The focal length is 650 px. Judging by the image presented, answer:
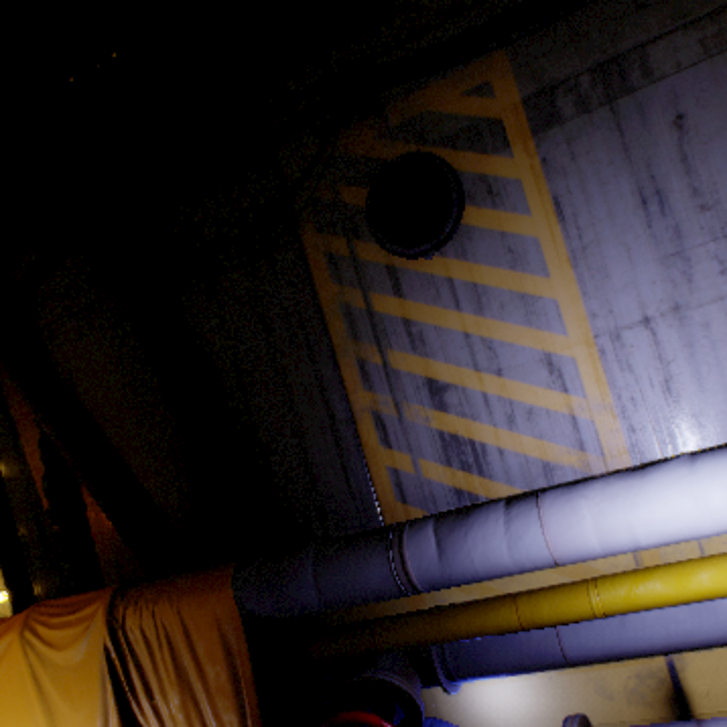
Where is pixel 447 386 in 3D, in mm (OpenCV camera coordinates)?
(703, 210, 5283)

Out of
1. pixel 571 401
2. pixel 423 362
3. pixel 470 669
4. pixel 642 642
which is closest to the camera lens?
pixel 642 642

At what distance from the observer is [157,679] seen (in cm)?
492

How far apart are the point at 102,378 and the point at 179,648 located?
302 cm

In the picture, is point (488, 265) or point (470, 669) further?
point (488, 265)

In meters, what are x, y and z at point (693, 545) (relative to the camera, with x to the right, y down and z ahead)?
(2.41, 1.33, 4.52)

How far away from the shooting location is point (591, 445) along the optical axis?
15.8 feet

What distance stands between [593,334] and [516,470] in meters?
1.20

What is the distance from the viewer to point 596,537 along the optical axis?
3.66 metres

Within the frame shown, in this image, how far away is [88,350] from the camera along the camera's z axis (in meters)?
6.82

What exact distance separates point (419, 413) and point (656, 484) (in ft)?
7.17

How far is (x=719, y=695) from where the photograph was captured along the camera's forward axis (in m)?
4.43

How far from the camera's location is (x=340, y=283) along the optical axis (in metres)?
5.68

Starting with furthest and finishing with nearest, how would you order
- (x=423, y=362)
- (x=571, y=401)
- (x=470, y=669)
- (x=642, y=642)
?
(x=423, y=362)
(x=571, y=401)
(x=470, y=669)
(x=642, y=642)

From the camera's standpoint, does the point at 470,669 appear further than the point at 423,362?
No

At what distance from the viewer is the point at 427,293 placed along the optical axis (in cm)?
536

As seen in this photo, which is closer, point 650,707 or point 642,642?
point 642,642

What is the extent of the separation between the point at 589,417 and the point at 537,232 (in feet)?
4.81

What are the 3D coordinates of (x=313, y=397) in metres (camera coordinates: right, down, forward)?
(-0.42, 0.32, 5.78)

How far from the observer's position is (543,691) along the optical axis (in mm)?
4936

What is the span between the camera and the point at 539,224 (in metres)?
5.00

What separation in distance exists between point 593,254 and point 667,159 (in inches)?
31.4

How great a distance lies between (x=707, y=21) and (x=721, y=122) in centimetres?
70
